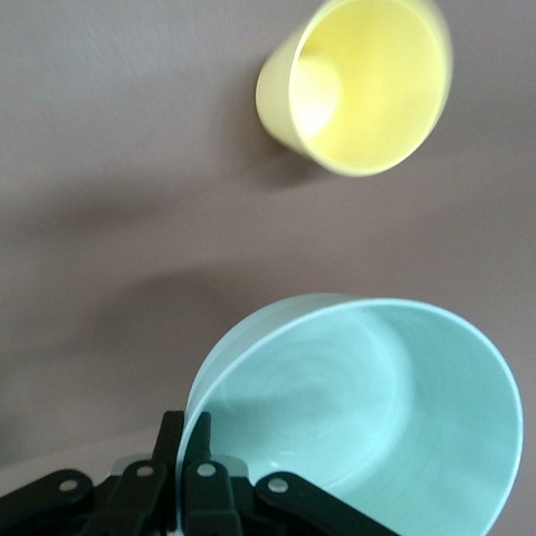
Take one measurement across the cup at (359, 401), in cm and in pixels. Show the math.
True span ≈ 12.1 cm
Edge pixels: (208, 356), (521, 451)
Span in the image = √((521 − 208)² + (451 − 356)²) = 327 px
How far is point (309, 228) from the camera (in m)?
0.286
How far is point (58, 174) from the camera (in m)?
0.240
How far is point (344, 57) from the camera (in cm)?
23.1
